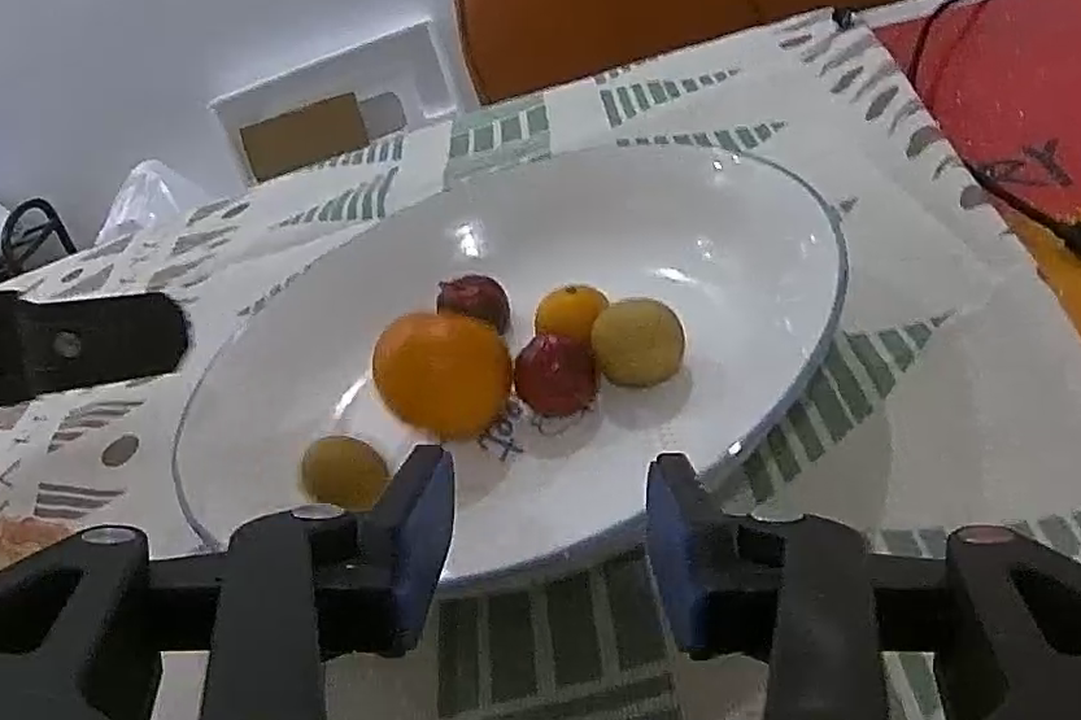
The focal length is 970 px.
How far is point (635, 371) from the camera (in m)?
0.281
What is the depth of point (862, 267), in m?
0.301
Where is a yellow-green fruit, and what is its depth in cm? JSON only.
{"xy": [636, 340], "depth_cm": 27.9}
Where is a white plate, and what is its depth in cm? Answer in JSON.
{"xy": [715, 234], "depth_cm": 31.6}
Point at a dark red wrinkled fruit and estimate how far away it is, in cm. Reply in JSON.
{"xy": [463, 287], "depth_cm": 34.0}
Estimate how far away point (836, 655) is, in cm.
6.9
